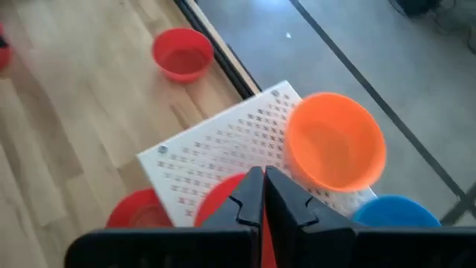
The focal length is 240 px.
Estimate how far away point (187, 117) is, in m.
0.47
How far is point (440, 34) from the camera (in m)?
2.22
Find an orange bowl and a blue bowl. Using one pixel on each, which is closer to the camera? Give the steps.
Orange bowl: at (335, 141), depth ≈ 31.7 cm
Blue bowl: at (390, 211), depth ≈ 27.2 cm
Comparison: 27.2 < 31.7
Closer to the camera: blue bowl
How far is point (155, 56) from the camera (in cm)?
47.1
